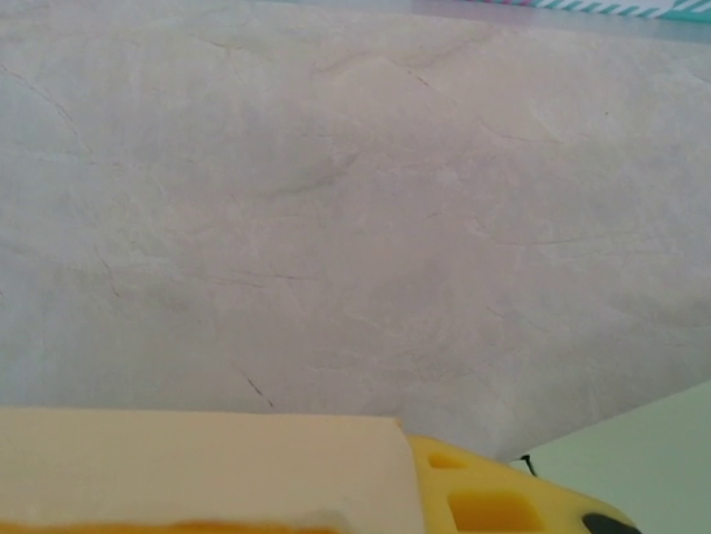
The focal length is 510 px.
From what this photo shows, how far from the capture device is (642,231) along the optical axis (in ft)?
0.867

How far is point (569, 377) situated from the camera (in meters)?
0.237

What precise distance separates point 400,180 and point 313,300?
0.084 meters

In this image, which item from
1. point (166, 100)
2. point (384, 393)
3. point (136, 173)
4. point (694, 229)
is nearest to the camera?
point (384, 393)

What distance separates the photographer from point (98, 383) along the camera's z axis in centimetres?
24.9

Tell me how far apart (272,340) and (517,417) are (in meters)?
0.121

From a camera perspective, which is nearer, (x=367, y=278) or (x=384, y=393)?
(x=384, y=393)

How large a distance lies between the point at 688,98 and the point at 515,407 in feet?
0.706

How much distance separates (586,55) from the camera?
31.4 centimetres

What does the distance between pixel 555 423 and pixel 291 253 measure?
15.3cm

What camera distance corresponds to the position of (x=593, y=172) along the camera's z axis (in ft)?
0.920

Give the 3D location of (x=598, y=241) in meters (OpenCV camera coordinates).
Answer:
(0.127, -0.013, 0.263)

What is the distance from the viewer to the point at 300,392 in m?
0.242

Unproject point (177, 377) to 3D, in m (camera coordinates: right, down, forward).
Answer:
(-0.086, 0.053, 0.248)

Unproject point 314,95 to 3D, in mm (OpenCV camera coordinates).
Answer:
(-25, -105, 313)

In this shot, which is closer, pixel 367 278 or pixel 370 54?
pixel 367 278

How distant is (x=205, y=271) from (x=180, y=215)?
38mm

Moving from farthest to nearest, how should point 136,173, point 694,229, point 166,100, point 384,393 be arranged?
1. point 166,100
2. point 136,173
3. point 694,229
4. point 384,393

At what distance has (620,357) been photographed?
0.784ft

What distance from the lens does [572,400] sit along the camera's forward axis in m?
0.232

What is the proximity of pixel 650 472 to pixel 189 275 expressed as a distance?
0.224 m

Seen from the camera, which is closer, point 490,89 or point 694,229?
point 694,229

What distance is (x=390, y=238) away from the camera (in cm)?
27.1
